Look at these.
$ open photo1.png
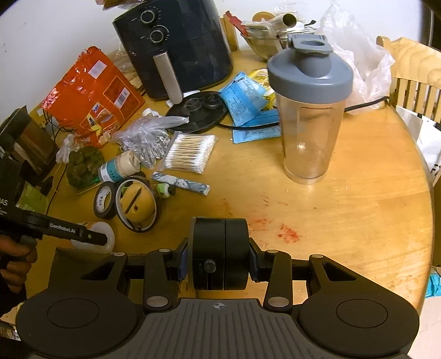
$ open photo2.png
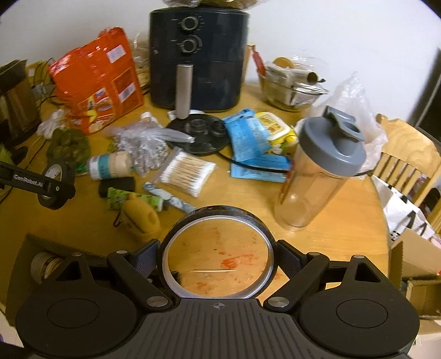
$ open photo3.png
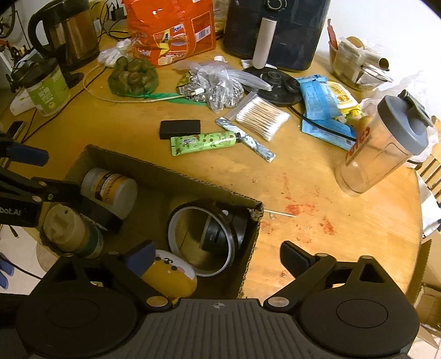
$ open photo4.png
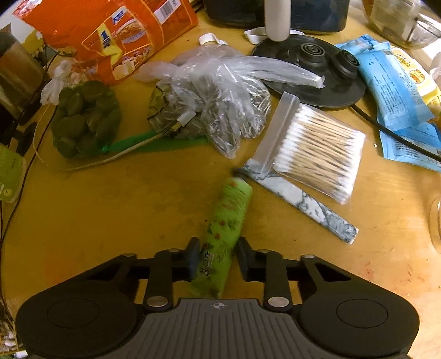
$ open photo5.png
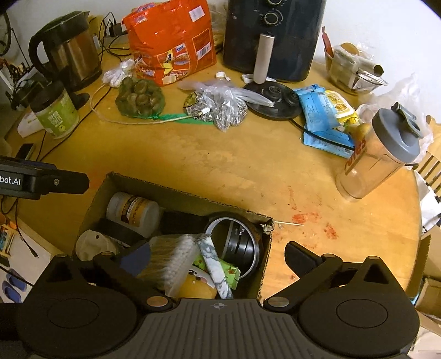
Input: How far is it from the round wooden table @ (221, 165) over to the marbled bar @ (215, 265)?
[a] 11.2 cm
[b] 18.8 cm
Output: b
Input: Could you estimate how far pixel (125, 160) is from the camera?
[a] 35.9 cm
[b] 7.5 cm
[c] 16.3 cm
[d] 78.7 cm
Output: a
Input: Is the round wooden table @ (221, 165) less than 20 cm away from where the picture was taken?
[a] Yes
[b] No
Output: b
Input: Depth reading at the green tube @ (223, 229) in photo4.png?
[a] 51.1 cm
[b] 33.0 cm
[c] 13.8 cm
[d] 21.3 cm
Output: c
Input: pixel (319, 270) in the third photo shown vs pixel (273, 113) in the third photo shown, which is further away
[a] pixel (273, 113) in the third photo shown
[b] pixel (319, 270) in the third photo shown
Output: a
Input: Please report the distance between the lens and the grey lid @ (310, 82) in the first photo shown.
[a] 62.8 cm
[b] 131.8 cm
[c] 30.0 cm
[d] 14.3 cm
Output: d
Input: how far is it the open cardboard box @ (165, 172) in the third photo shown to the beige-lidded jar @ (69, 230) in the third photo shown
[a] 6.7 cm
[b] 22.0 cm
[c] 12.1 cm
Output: c
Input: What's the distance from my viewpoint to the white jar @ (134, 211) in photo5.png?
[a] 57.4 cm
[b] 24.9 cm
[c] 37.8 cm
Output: b
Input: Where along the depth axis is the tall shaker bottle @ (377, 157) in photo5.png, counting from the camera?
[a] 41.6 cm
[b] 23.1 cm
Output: b
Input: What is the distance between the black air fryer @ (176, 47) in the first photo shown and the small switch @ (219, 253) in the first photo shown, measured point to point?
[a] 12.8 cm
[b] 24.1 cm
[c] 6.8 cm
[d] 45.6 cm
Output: d
